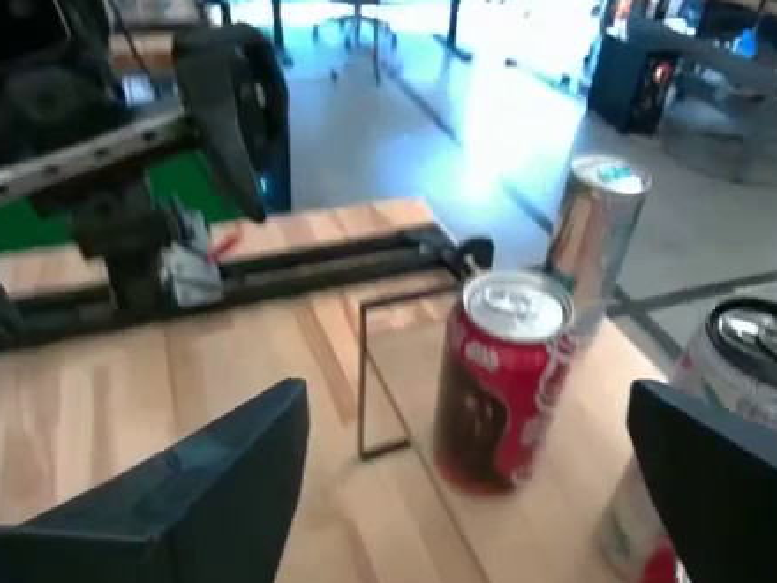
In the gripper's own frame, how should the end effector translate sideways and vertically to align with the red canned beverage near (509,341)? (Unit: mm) 25 to the right / 48 down
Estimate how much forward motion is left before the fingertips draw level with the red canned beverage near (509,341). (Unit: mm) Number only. 142
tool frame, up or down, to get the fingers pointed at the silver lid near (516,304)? down
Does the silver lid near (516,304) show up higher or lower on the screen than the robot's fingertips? higher
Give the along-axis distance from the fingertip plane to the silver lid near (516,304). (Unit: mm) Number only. 164
